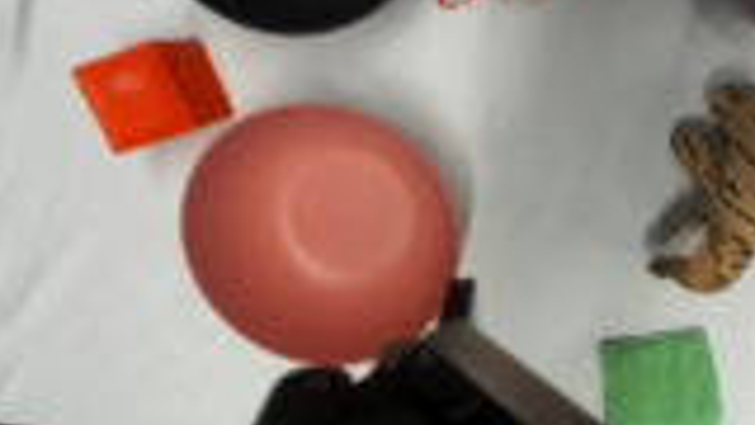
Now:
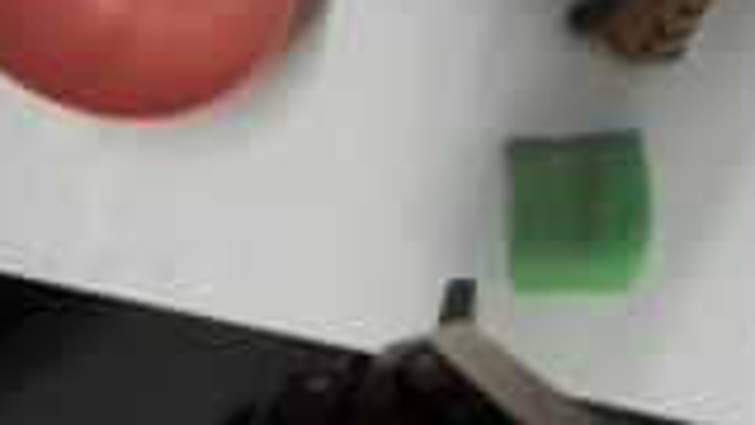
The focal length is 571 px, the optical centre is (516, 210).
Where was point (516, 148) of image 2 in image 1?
[610, 346]
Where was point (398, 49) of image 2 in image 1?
[514, 280]
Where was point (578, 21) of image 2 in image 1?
[655, 269]
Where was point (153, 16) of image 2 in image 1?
[336, 273]
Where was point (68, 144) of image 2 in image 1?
[266, 364]
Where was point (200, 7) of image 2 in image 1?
[370, 264]
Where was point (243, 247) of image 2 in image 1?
out of view
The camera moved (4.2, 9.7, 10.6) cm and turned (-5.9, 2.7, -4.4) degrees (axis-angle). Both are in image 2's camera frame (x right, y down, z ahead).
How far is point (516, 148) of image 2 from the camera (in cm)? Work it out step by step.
Match in image 1: (610, 346)
Lens distortion: small
Without the rotation = (610, 346) rotated by (5.9, -2.7, 4.4) degrees = (573, 290)
Shift in y = 290 − 148 = 142 px
Pixels from centre = 290 − 210 = 80 px
Depth = (focal length × move down − pixels from centre × move ahead) / shift = (571 × 9.7 − 80 × 10.6) / 142 = (5538.7 − 848) / 142 = 4690.7 / 142 = 33.0 cm
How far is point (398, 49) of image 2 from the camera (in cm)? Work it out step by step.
Match in image 1: (514, 280)
Lens distortion: small
Without the rotation = (514, 280) rotated by (5.9, -2.7, 4.4) degrees = (484, 220)
Shift in y = 220 − 49 = 171 px
Pixels from centre = 220 − 210 = 10 px
Depth = (focal length × move down − pixels from centre × move ahead) / shift = (571 × 9.7 − 10 × 10.6) / 171 = (5538.7 − 106) / 171 = 5432.7 / 171 = 31.8 cm
